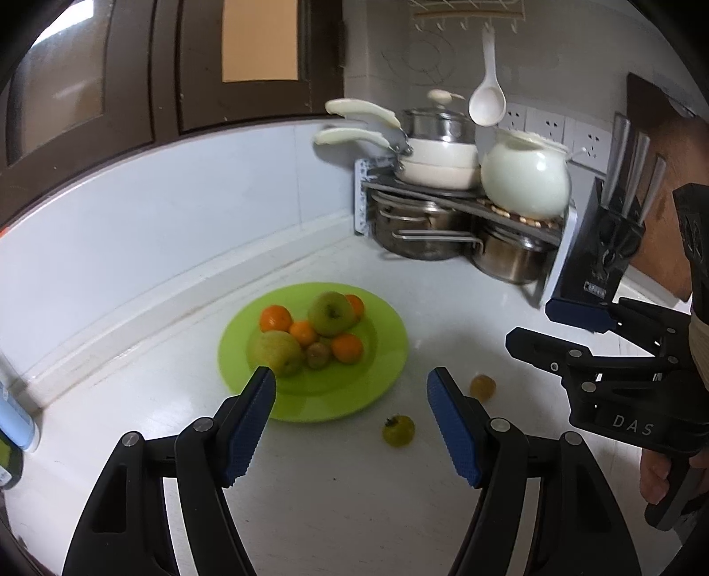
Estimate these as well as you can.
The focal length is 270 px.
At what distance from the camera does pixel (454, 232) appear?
The depth is 43.8 centimetres.
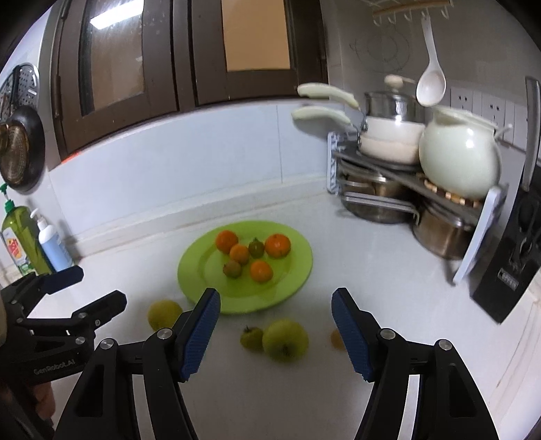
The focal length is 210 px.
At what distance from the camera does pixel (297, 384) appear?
The depth is 17.4 centimetres.
